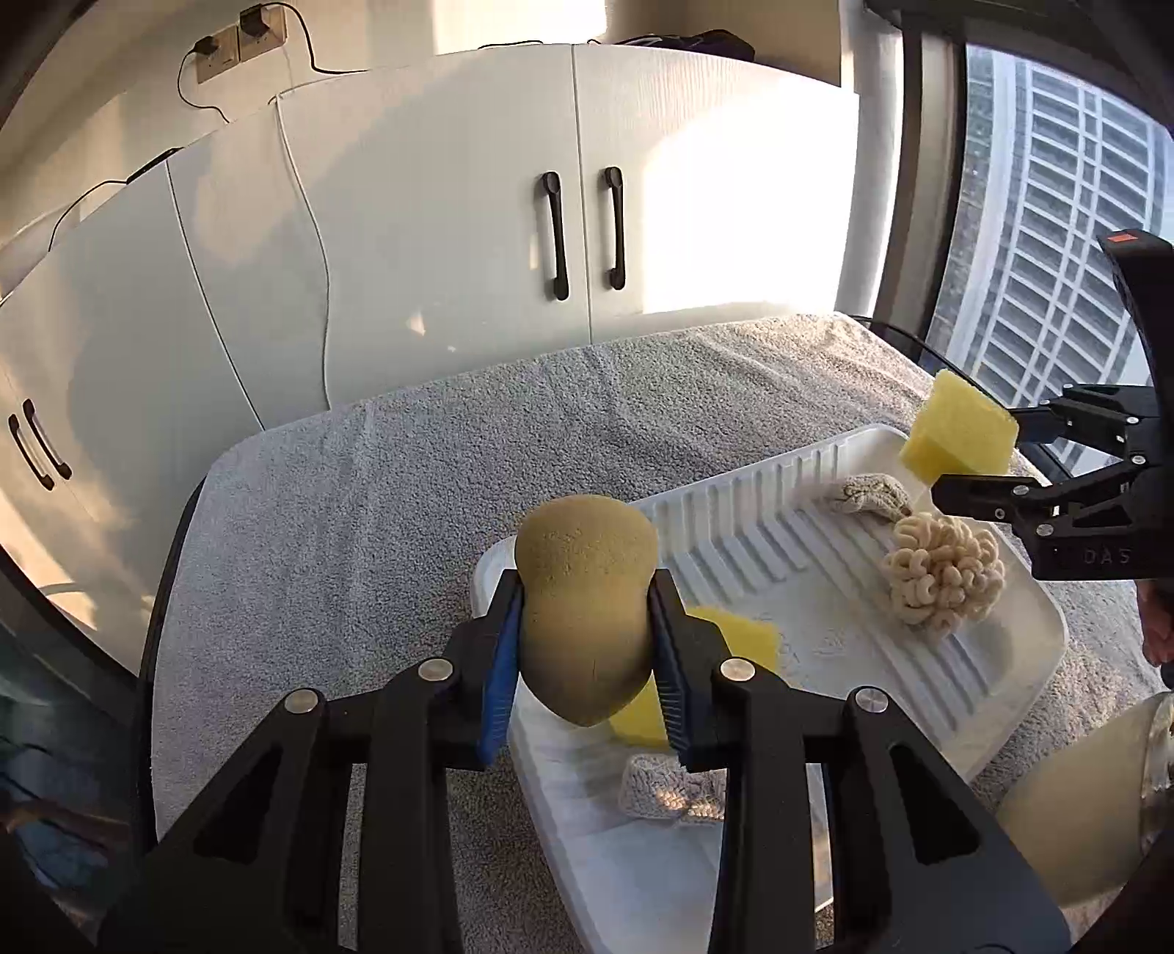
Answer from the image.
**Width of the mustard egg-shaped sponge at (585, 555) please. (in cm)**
approx. 2.8 cm

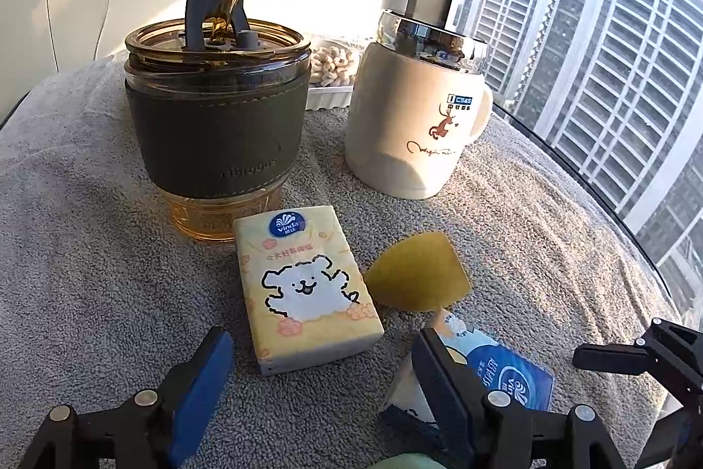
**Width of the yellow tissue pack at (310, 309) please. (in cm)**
approx. 5.1 cm

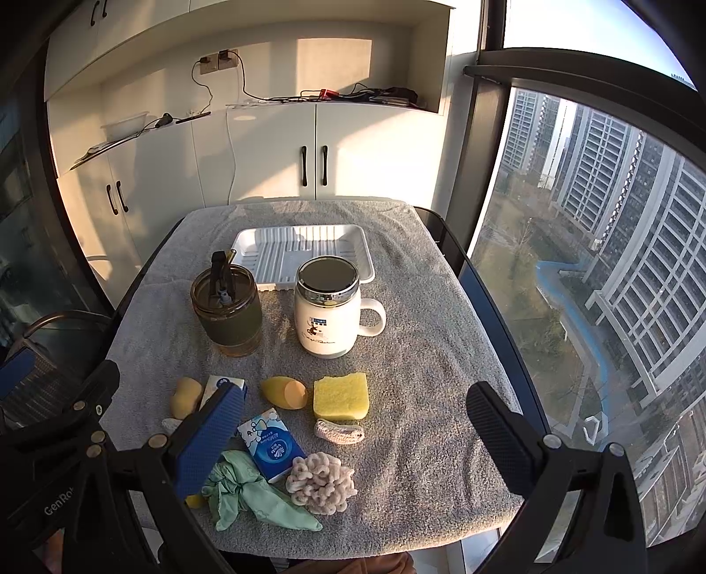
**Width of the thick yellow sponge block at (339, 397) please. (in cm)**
approx. 6.5 cm

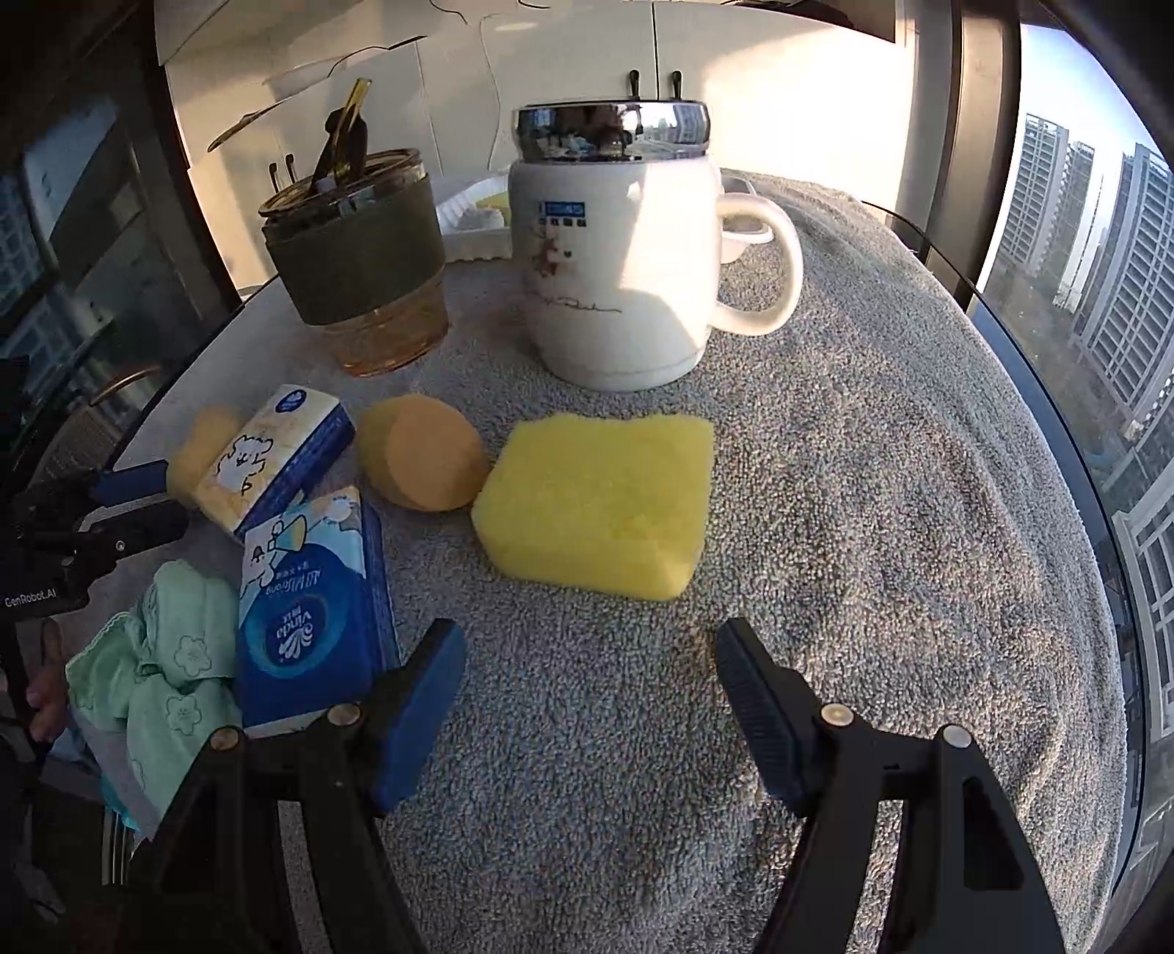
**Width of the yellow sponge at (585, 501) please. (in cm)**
approx. 6.4 cm

